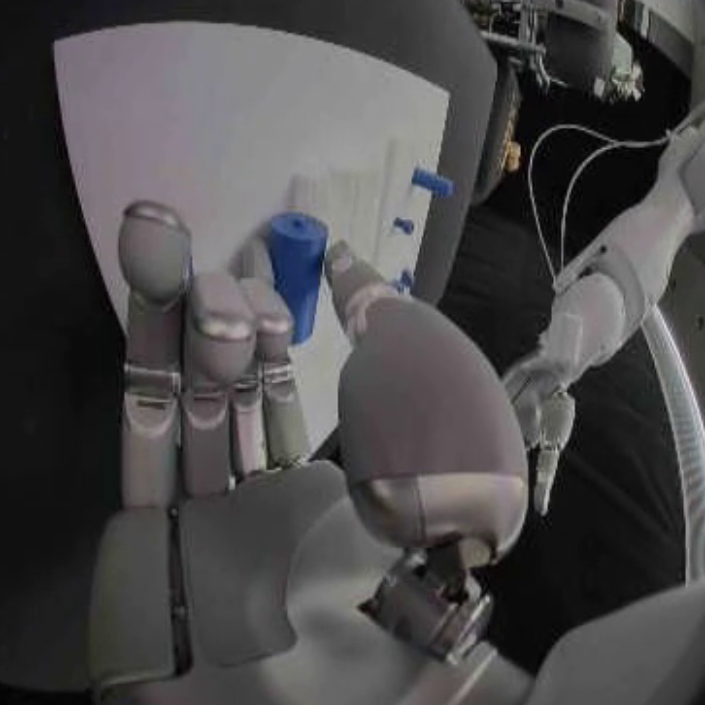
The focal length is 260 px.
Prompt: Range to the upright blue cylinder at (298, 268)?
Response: Around 13 cm

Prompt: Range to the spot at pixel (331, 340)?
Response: Around 25 cm

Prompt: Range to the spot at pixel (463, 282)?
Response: Around 163 cm

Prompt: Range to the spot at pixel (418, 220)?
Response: Around 32 cm

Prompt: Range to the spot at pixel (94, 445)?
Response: Around 9 cm

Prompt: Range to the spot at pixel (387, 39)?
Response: Around 14 cm

